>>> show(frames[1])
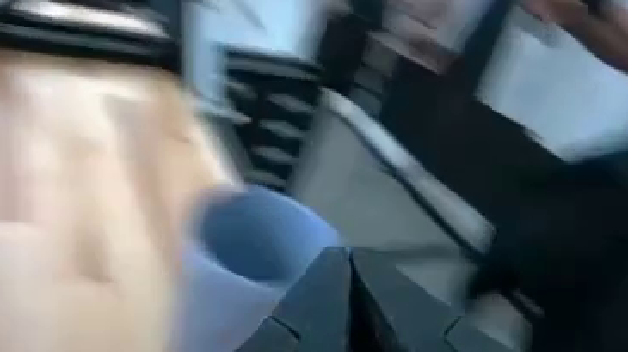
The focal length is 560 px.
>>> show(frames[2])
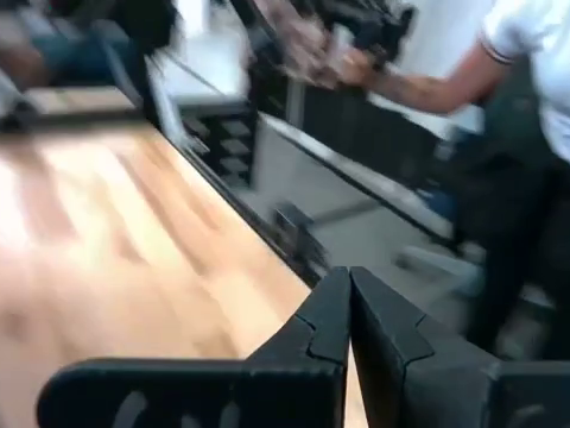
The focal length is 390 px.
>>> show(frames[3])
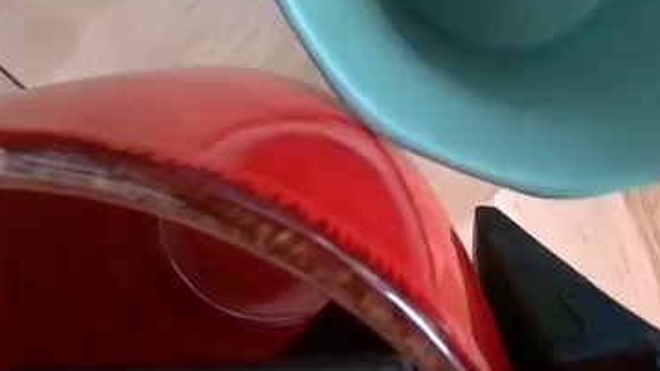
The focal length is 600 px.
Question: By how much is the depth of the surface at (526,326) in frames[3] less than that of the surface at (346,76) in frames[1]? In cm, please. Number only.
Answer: 77

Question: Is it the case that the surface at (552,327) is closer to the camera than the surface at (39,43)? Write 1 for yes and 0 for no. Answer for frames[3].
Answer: 1

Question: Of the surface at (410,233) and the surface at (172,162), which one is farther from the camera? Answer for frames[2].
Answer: surface at (410,233)

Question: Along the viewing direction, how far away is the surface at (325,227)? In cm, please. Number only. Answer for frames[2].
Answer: 201

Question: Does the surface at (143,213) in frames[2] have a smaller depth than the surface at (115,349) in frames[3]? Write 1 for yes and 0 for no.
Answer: 0

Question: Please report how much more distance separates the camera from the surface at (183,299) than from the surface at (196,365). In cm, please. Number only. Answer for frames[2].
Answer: 35

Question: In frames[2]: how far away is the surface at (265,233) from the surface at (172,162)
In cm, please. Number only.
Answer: 23

